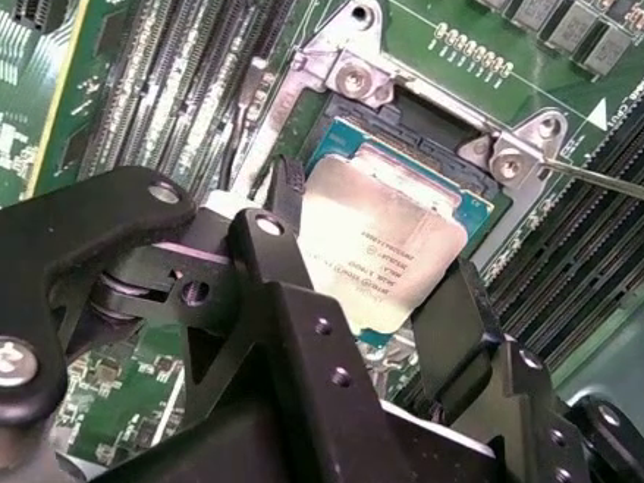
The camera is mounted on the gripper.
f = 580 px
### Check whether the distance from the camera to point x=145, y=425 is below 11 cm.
no

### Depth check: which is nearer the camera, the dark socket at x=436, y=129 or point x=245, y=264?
point x=245, y=264

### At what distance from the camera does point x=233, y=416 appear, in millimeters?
about 74 mm

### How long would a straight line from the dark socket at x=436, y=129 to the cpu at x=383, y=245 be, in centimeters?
about 3.4 cm

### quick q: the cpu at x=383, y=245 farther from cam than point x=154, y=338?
no

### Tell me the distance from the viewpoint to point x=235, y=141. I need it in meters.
about 0.156 m

